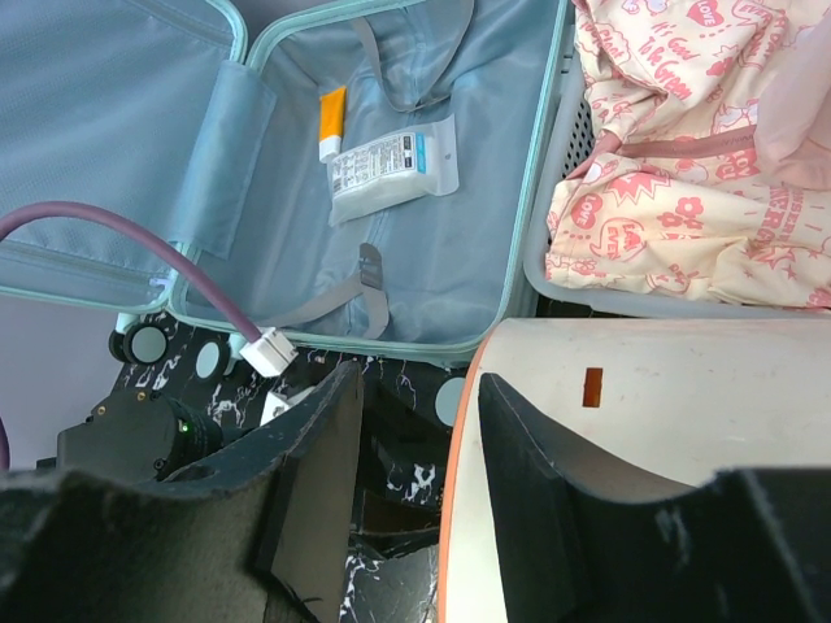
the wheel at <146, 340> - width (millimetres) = 50
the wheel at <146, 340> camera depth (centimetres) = 63.9
